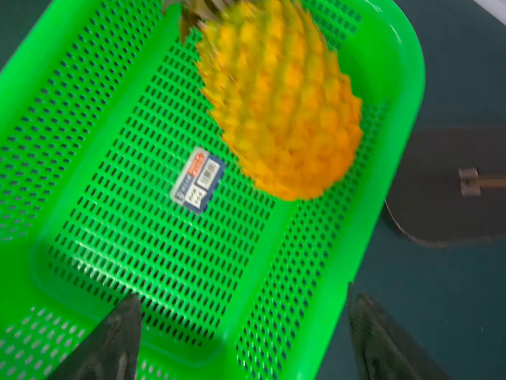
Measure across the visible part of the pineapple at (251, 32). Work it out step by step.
Real size ≈ 8.4 cm
Edges: (199, 59), (302, 7)
Size in the image = √((302 − 199)² + (59 − 7)²) = 115 px
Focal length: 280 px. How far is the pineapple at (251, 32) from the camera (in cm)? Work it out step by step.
Distance = focal length × real size / size in the image = 280 × 8.4 / 115 = 20.5 cm
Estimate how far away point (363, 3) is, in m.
0.25
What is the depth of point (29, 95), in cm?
19.2
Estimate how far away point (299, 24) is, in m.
0.20
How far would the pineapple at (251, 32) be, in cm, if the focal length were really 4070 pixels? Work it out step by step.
Distance = focal length × real size / size in the image = 4070 × 8.4 / 115 = 297.3 cm
